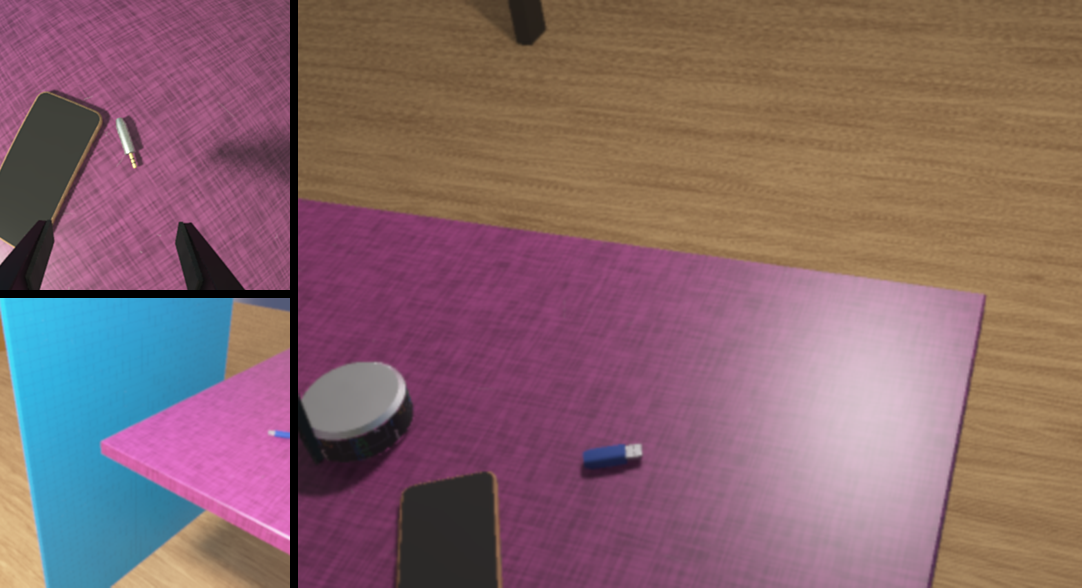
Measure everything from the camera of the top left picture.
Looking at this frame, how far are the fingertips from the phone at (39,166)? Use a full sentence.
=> The distance from the fingertips to the phone at (39,166) is 5.1 inches.
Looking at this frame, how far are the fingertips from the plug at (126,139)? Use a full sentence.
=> The distance from the fingertips to the plug at (126,139) is 4.6 inches.
